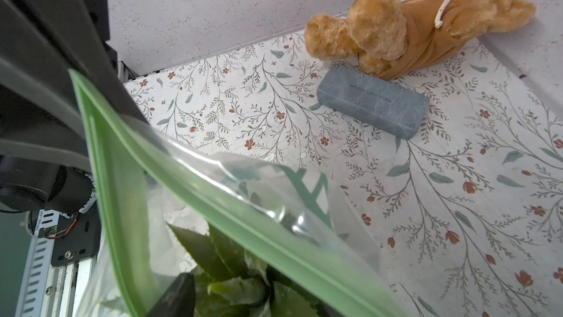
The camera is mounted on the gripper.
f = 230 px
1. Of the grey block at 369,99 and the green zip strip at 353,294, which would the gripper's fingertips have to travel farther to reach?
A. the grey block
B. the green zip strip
A.
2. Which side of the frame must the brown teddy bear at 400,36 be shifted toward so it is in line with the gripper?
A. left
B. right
A.
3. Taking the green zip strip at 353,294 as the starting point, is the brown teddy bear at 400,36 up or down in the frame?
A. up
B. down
A.
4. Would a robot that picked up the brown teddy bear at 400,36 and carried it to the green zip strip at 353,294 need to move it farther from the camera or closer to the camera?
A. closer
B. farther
A.
